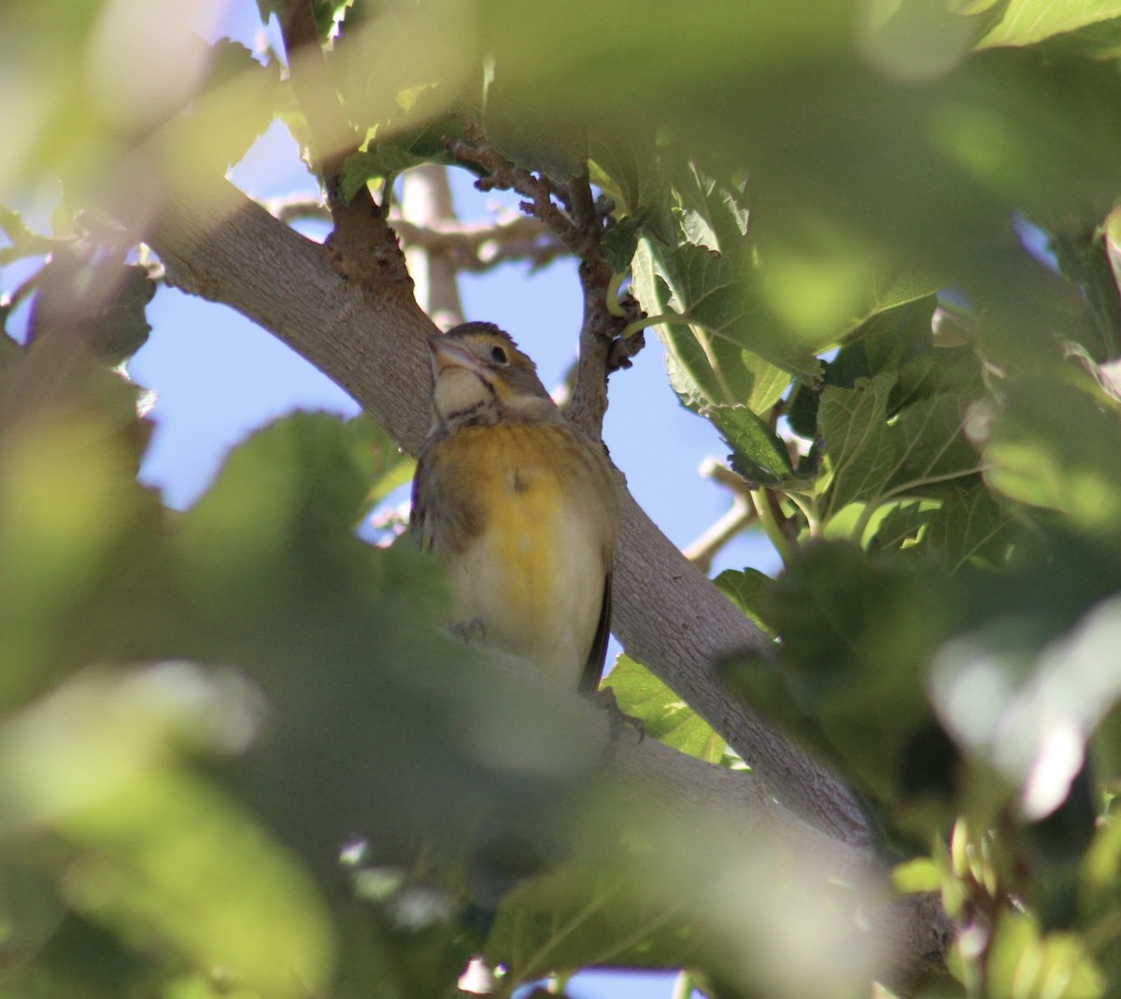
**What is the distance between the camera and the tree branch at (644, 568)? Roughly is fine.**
55cm

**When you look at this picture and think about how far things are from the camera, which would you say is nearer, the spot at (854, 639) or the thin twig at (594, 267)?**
the spot at (854, 639)

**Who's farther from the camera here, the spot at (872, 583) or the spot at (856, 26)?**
the spot at (872, 583)

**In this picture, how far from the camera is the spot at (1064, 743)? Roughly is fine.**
25cm

